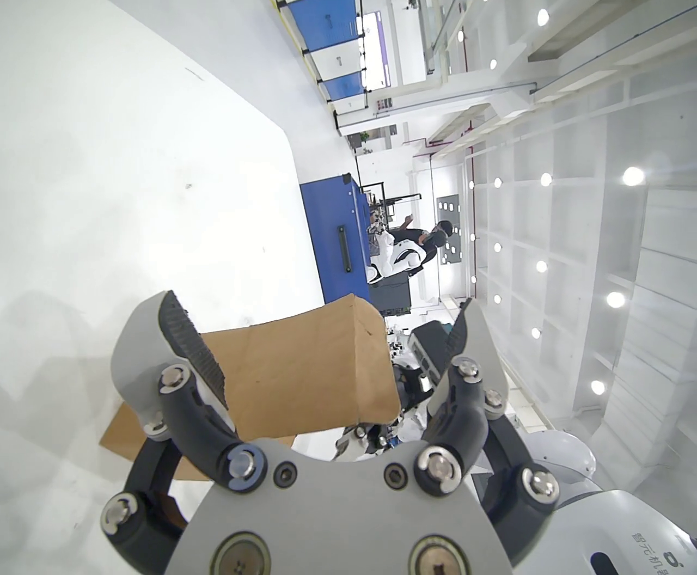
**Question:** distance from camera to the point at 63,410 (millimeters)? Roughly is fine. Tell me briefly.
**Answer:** 129 millimetres from the camera.

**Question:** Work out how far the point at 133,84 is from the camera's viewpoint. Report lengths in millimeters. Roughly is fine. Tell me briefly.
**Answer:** I'd say 196 millimetres.

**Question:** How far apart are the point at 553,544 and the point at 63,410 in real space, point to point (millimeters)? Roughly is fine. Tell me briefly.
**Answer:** About 571 millimetres apart.

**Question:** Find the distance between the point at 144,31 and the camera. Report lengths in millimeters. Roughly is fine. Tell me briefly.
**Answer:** Approximately 207 millimetres.

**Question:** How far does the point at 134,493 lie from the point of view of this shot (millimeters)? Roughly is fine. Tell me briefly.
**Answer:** 62 millimetres from the camera.

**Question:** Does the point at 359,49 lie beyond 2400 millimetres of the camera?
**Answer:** yes

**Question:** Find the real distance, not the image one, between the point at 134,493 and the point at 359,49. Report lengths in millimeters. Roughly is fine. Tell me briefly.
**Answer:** 5917 millimetres

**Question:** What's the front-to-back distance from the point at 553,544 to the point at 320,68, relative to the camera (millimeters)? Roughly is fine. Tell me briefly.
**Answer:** 4158 millimetres.

